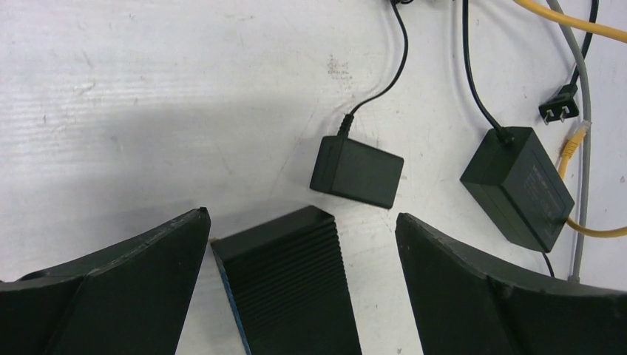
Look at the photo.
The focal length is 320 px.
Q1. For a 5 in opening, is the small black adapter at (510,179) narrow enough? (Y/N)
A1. Y.

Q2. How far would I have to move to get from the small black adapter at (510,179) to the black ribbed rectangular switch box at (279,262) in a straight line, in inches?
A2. 7.3 in.

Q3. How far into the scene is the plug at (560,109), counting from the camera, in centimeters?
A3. 29.5 cm.

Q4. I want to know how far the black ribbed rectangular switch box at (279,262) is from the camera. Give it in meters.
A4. 0.169 m.

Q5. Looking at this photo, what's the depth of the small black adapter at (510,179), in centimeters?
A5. 23.9 cm.

